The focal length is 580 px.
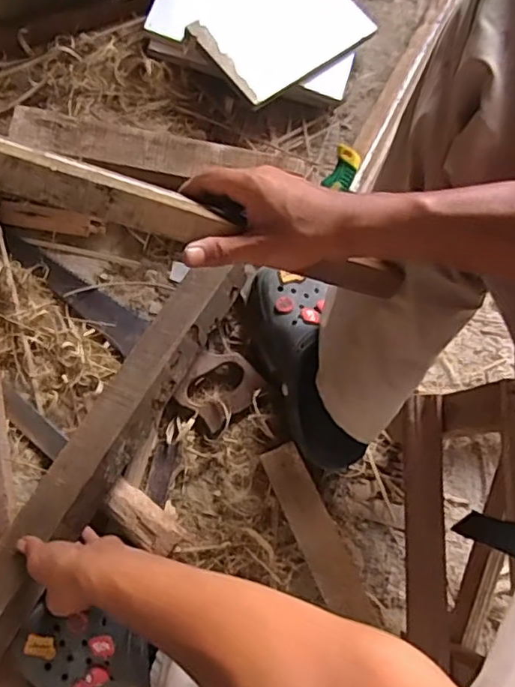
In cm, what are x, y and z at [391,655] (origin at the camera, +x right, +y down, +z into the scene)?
(6.9, 16.7, 32.7)

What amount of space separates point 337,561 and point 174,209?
18.35 inches

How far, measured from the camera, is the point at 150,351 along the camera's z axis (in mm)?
666

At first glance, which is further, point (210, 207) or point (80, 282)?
point (80, 282)

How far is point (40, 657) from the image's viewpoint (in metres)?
0.55

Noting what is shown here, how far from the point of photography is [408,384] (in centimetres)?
59.3

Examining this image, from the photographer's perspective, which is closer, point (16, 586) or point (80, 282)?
point (16, 586)

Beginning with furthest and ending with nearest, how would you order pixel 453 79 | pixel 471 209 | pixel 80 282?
1. pixel 80 282
2. pixel 453 79
3. pixel 471 209

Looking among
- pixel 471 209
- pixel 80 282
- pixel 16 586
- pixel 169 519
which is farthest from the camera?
pixel 80 282

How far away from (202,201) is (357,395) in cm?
26.2

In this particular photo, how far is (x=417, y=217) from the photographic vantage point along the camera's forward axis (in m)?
0.41

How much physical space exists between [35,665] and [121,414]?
10.41 inches

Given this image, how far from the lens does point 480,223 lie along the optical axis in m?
0.40

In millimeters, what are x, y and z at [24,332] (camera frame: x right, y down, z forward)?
(-290, -13, 683)

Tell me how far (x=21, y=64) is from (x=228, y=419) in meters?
0.57

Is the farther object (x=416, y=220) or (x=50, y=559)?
(x=50, y=559)

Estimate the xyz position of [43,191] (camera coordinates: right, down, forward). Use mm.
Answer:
(-145, -102, 374)

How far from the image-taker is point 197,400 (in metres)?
0.72

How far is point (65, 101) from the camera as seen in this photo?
2.585 feet

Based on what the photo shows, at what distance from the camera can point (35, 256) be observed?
0.72 metres

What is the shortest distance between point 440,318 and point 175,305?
302 millimetres

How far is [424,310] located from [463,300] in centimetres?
3.2

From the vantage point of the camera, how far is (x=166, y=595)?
1.367 feet
